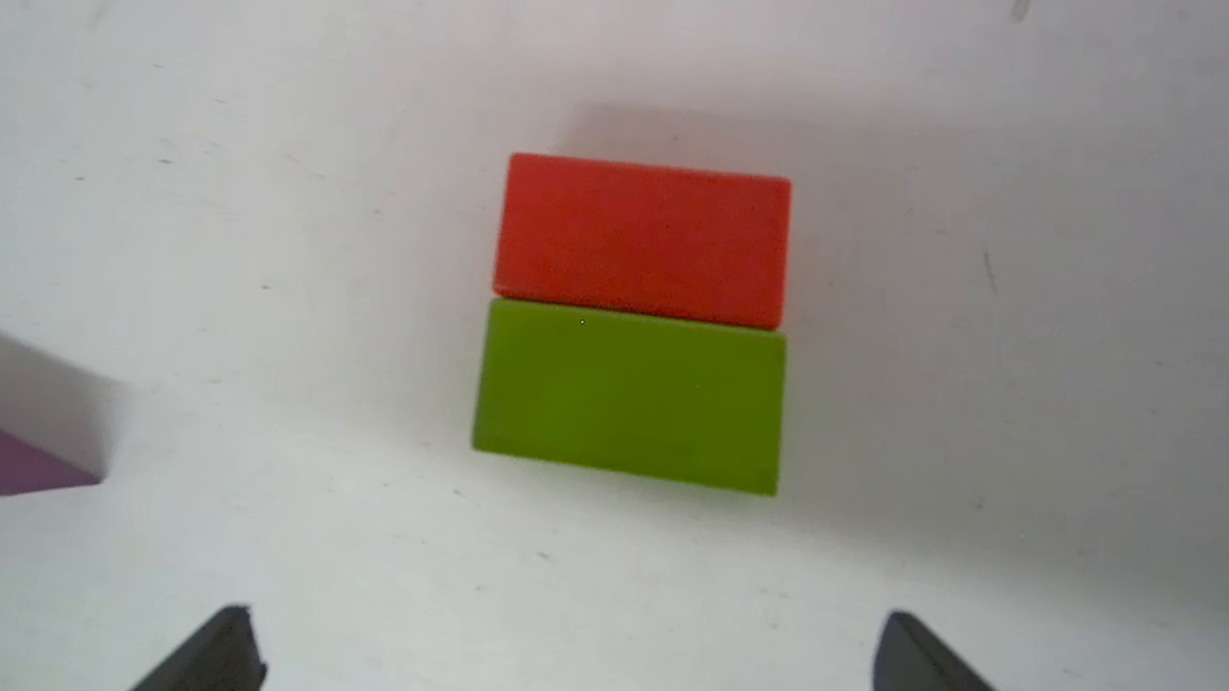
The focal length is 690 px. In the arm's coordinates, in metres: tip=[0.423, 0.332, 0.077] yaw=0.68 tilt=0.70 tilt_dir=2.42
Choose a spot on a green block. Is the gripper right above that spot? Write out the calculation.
Green block: pixel (627, 393)
Going straight down, the gripper lands at: (595, 559)
Gap right in the picture ≈ 0.009 m
Gap up in the picture ≈ 0.035 m
Picture right, in the arm's axes = (cos(yaw), sin(yaw)) = (cos(0.68), sin(0.68)) = (0.778, 0.629)
Picture up, in the arm's axes = (-sin(yaw), cos(yaw)) = (-0.629, 0.778)
Move = gap right × picture right + gap up × picture up = 0.009 × (0.778, 0.629) + 0.035 × (-0.629, 0.778) = (-0.015, 0.033) m
Target = tip + move = (0.423, 0.332) + (-0.015, 0.033) = (0.408, 0.365) m
Distance to move = √((-0.015)² + 0.033²) = 0.036 m
Lined up (within 0.02 m)? 0.036 ≥ 0.02, so no
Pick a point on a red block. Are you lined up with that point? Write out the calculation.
Red block: pixel (641, 240)
Going straight down, the gripper lands at: (595, 559)
Gap right in the picture ≈ 0.013 m
Gap up in the picture ≈ 0.063 m
Picture right, in the arm's axes = (cos(yaw), sin(yaw)) = (cos(0.68), sin(0.68)) = (0.778, 0.629)
Picture up, in the arm's axes = (-sin(yaw), cos(yaw)) = (-0.629, 0.778)
Move = gap right × picture right + gap up × picture up = 0.013 × (0.778, 0.629) + 0.063 × (-0.629, 0.778) = (-0.030, 0.057) m
Target = tip + move = (0.423, 0.332) + (-0.030, 0.057) = (0.393, 0.389) m
Distance to move = √((-0.030)² + 0.057²) = 0.064 m
Lined up (within 0.02 m)? 0.064 ≥ 0.02, so no
